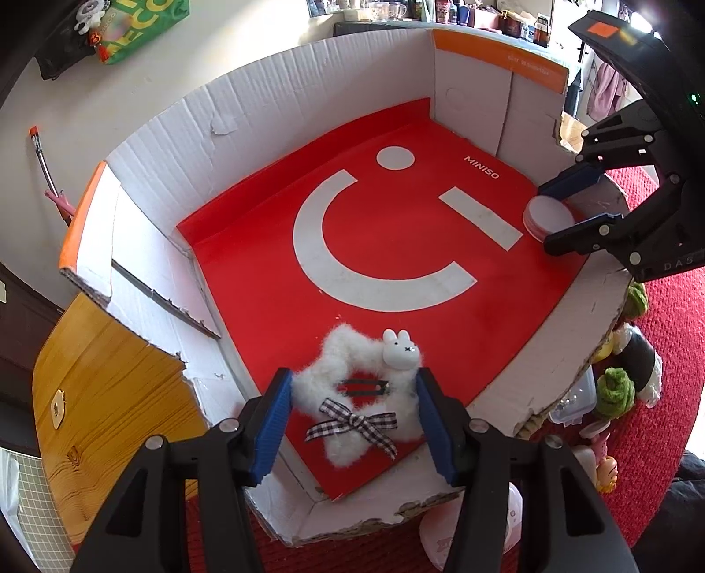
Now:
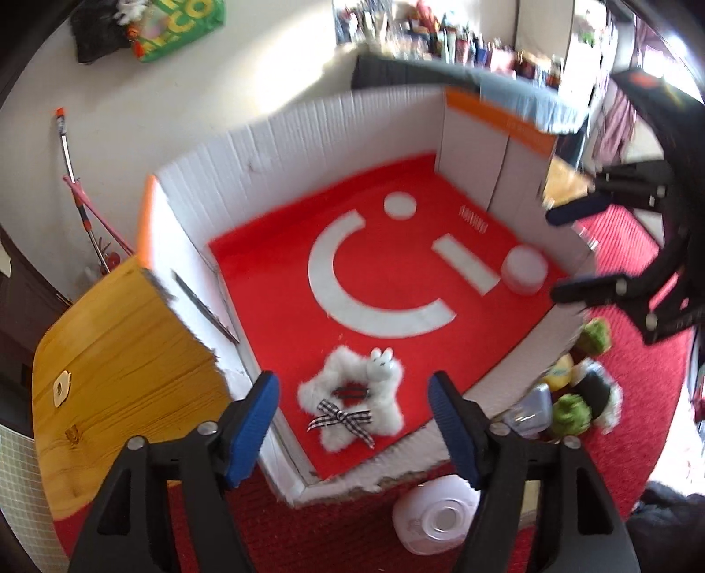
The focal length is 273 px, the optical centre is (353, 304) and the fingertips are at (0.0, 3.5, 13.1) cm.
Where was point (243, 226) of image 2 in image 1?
[214, 200]
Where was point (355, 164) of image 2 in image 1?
[337, 116]
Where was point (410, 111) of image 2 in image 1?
[394, 50]
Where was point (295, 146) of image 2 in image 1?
[263, 100]
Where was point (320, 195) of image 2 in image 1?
[301, 154]
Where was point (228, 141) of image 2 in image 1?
[182, 105]
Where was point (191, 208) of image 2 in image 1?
[148, 187]
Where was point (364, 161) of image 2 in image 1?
[349, 112]
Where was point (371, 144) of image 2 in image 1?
[354, 89]
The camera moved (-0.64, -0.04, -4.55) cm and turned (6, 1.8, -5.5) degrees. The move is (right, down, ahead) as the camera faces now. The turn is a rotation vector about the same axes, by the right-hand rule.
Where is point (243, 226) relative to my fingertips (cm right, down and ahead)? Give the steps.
Same point in image 1: (214, 200)
Lens distortion: too large to triangulate
Depth by eye ≈ 23.3 cm
Right of the camera ≈ -10.4 cm
Down from the camera ≈ -7.2 cm
Offset = (right, down, depth) - fingertips = (-10.4, -7.2, 23.3) - (0.0, 3.5, 13.1) = (-10.4, -10.7, 10.2) cm
Would closing now pinch that exact spot? no
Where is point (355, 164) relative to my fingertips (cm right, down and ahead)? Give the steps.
Same point in image 1: (337, 116)
Lens distortion: too large to triangulate
Depth by eye ≈ 25.5 cm
Right of the camera ≈ 0.2 cm
Down from the camera ≈ -14.4 cm
Offset = (right, down, depth) - fingertips = (0.2, -14.4, 25.5) - (0.0, 3.5, 13.1) = (0.2, -17.9, 12.4) cm
Would closing now pinch that exact spot? no
